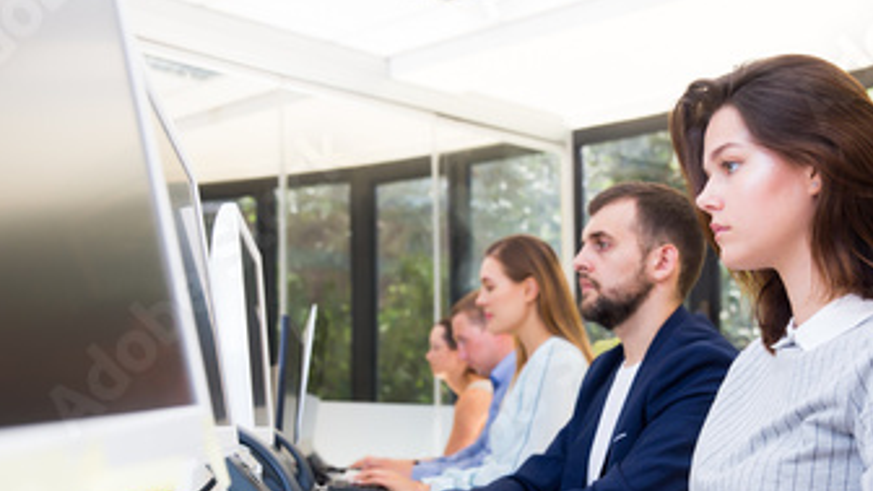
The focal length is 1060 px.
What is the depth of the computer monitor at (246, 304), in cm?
162.5
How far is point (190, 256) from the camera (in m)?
1.20
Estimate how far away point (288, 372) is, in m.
2.61
